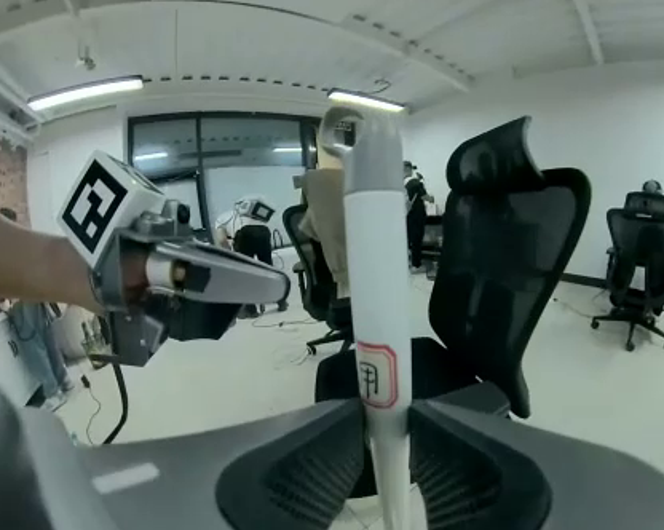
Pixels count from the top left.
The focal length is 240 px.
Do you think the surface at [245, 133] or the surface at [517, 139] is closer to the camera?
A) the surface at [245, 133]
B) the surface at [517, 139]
B) the surface at [517, 139]
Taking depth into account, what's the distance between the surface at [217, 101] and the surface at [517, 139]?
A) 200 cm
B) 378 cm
B) 378 cm
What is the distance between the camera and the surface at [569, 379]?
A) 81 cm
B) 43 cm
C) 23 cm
A) 81 cm
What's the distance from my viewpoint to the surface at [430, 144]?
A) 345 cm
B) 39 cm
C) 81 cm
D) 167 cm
A) 345 cm
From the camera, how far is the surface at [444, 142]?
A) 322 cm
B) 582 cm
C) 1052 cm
A) 322 cm
